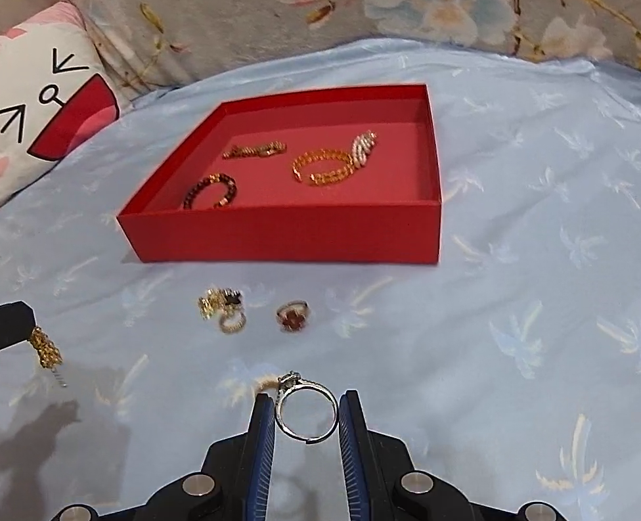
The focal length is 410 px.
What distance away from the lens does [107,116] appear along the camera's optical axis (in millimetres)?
621

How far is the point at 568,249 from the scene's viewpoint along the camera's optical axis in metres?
0.263

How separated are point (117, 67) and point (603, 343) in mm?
867

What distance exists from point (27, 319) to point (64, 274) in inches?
8.28

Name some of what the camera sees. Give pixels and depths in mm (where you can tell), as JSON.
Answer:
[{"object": "silver ring", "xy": [305, 410]}, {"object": "red tray", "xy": [292, 236], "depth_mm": 276}, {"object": "red-stone ring", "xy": [293, 315]}, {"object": "cat-face pillow", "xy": [23, 128], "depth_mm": 517}, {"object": "gold chain", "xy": [45, 351]}]

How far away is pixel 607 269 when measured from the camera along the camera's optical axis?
24.3 centimetres

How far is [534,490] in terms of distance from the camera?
14.9 centimetres

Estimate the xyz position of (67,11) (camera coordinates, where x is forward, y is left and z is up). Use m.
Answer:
(0.586, 0.491, 0.520)

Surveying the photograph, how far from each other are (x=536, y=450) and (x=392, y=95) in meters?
0.381

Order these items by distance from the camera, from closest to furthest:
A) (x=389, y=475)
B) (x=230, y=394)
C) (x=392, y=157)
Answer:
(x=389, y=475) → (x=230, y=394) → (x=392, y=157)

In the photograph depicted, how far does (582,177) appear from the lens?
1.076ft

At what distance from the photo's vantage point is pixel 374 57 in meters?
0.573

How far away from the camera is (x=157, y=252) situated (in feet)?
1.024

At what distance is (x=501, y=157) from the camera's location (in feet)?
1.172

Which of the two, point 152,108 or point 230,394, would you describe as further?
point 152,108

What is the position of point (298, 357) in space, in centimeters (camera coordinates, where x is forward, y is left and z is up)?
(23.1, 1.3, -5.6)

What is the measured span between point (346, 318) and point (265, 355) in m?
0.054

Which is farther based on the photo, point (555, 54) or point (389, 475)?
point (555, 54)
